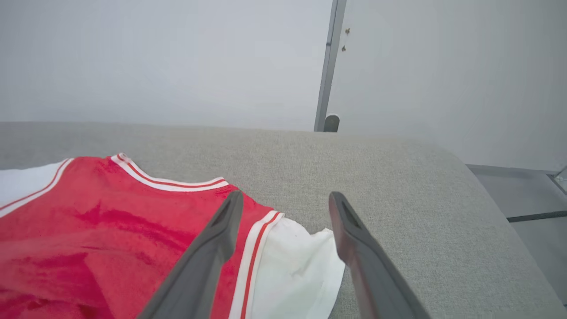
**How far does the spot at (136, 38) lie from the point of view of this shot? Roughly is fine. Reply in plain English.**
The spot at (136, 38) has a depth from the camera of 47 centimeters.

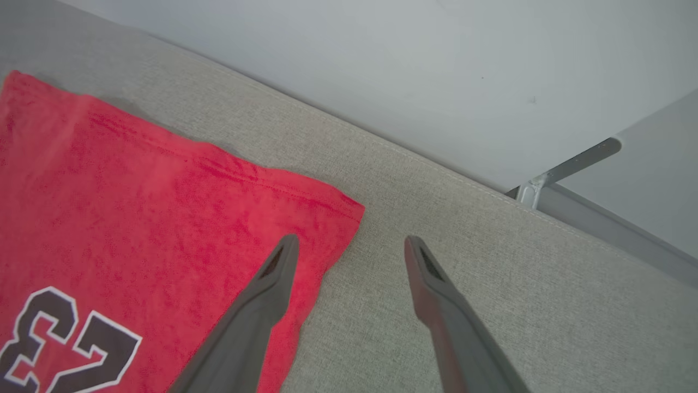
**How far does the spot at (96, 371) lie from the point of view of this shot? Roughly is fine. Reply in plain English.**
The spot at (96, 371) has a depth from the camera of 17 centimeters.

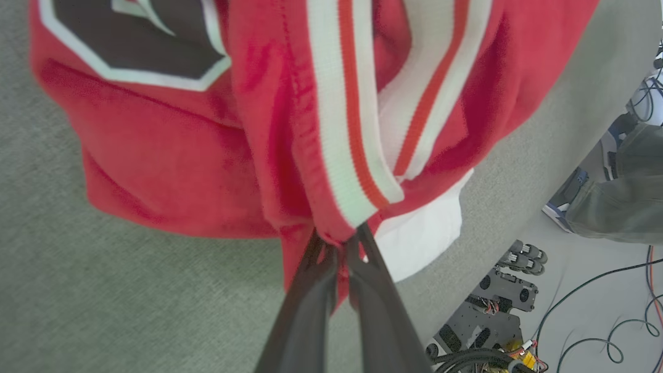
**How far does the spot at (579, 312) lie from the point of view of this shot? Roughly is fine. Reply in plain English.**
The spot at (579, 312) has a depth from the camera of 85 centimeters.

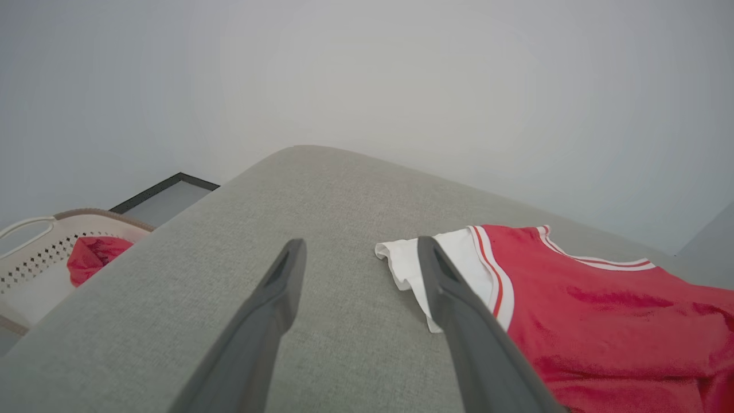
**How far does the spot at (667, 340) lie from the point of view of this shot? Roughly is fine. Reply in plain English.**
The spot at (667, 340) has a depth from the camera of 22 centimeters.

